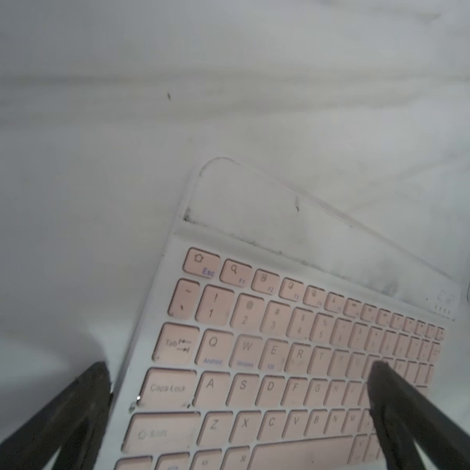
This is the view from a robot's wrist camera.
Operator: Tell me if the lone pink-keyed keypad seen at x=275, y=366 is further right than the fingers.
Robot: yes
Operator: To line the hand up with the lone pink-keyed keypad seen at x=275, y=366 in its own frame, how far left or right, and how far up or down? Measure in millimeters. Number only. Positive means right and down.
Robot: [17, 28]
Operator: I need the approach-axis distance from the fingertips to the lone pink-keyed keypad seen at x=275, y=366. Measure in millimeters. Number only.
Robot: 25
